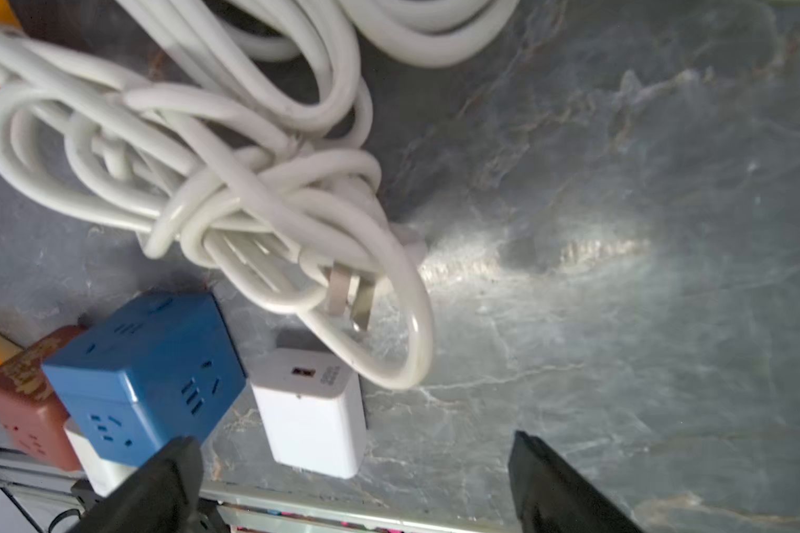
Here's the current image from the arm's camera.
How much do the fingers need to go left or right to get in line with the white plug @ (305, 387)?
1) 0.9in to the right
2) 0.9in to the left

2

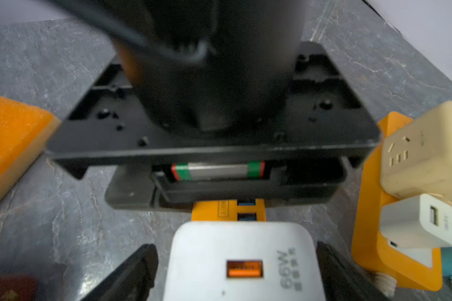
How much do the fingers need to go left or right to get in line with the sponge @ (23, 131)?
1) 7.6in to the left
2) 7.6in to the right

1

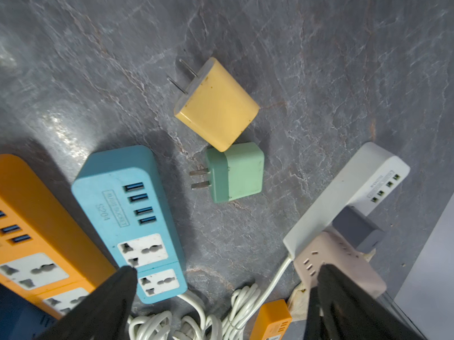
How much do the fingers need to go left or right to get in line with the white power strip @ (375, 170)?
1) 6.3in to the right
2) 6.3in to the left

1

